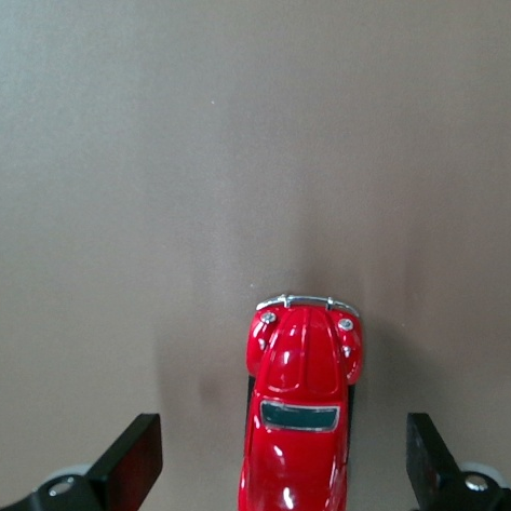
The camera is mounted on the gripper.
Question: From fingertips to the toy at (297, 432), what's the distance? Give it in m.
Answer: ~0.027 m

